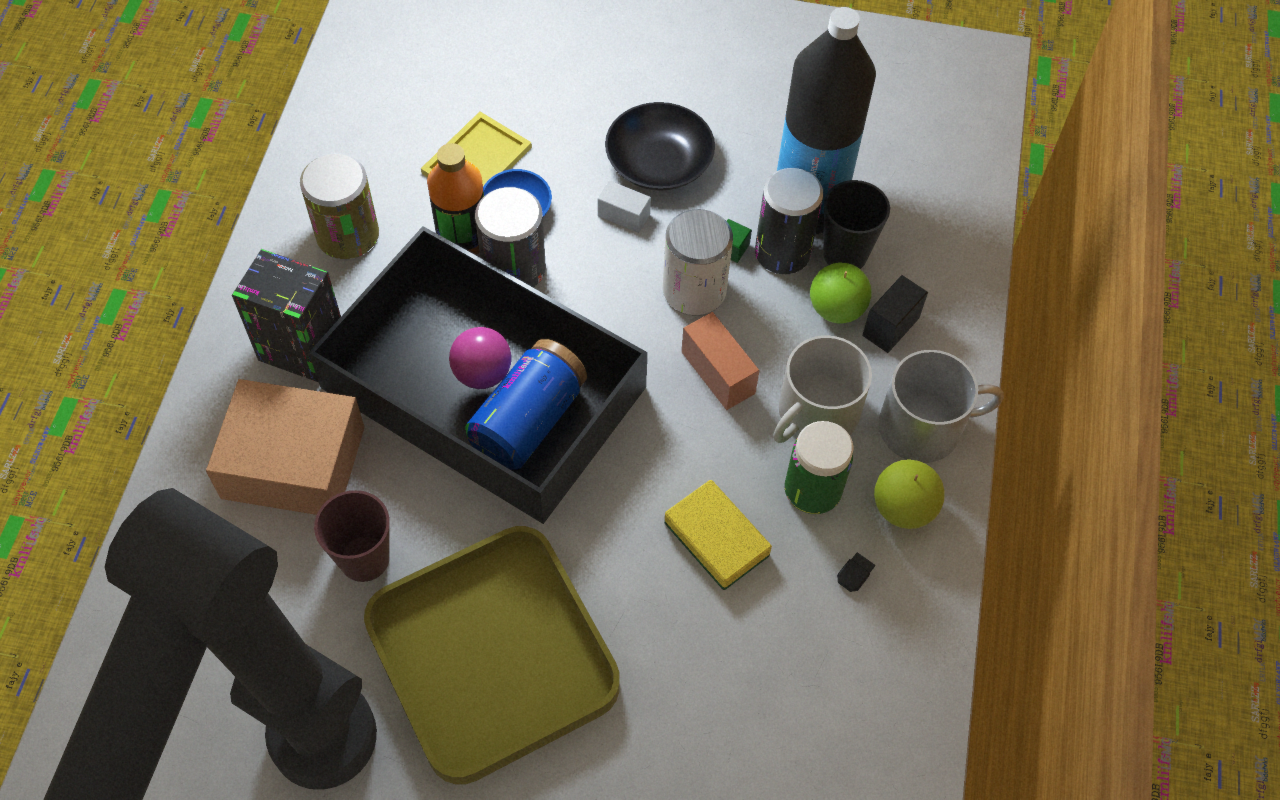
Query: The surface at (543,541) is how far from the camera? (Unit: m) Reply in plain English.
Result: The camera is 1.50 metres from the surface at (543,541).
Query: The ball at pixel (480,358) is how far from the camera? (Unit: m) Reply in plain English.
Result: The camera is 1.53 metres from the ball at pixel (480,358).
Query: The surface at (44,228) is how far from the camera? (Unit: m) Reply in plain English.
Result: The camera is 2.52 metres from the surface at (44,228).
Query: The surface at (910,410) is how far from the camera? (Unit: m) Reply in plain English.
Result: The camera is 1.61 metres from the surface at (910,410).
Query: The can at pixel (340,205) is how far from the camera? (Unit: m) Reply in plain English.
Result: The camera is 1.61 metres from the can at pixel (340,205).
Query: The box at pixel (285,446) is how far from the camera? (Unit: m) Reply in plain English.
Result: The camera is 1.50 metres from the box at pixel (285,446).
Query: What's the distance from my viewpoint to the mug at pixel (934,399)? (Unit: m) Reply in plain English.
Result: It's 1.61 metres away.
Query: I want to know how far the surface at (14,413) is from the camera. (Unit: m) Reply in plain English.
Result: Estimated at 2.34 metres.
